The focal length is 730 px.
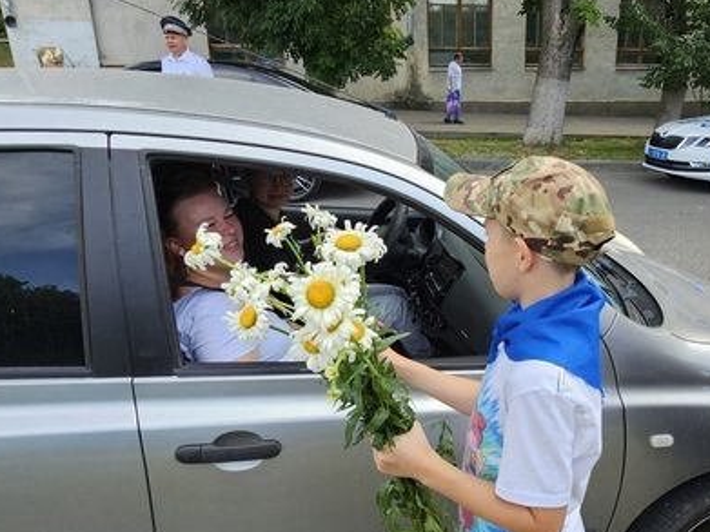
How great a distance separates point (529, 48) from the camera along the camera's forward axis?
65.4 feet

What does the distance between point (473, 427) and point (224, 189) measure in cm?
156

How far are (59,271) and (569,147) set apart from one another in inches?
491

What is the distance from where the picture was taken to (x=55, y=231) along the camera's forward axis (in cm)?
176

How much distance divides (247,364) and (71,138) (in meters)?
0.68

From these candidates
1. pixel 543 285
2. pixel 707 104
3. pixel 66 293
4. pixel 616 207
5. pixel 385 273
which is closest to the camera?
pixel 543 285

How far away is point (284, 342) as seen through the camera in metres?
1.96

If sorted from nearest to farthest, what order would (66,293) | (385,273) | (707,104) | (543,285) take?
1. (543,285)
2. (66,293)
3. (385,273)
4. (707,104)

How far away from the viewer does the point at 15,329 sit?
5.68 ft

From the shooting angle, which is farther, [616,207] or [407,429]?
[616,207]

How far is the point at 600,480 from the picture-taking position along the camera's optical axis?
2042 mm

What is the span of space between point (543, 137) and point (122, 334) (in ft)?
39.5

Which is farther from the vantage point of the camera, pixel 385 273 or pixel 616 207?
pixel 616 207

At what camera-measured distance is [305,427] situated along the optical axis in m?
1.81

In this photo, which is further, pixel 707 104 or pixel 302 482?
pixel 707 104

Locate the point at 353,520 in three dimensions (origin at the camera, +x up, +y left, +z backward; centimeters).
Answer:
(-70, 1, -192)

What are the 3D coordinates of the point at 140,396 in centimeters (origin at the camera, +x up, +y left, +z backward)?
(-32, 52, -174)

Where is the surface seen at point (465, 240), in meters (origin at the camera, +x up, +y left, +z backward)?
(0.06, -0.30, -2.02)

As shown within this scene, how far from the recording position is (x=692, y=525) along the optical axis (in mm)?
2189

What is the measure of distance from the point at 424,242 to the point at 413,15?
1717 centimetres

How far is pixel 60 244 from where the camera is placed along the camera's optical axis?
1.76m

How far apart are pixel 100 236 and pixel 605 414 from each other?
1401mm

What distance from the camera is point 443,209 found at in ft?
6.50
